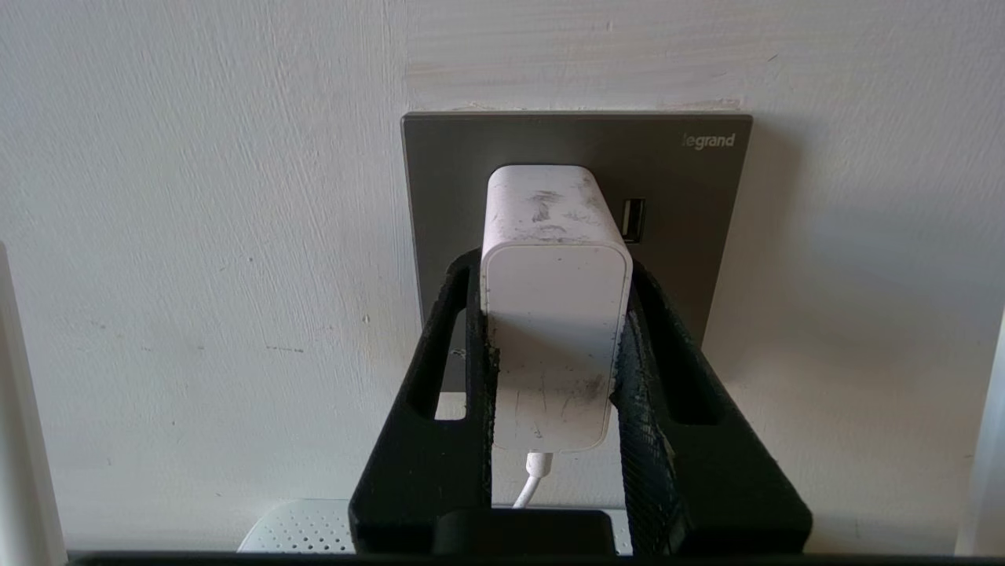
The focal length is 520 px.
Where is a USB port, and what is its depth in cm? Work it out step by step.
Position in the image: (633, 215)
Opposite edges: (630, 242), (635, 198)
Apparent size = √((635 − 630)² + (242 − 198)²) = 44 px
Real size ≈ 1.2 cm
Distance = focal length × real size / apparent size = 520 × 1.2 / 44 = 14.2 cm
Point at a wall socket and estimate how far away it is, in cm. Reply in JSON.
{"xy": [661, 158], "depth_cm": 13.5}
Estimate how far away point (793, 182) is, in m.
0.147
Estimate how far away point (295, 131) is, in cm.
14.6
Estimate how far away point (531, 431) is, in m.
0.116
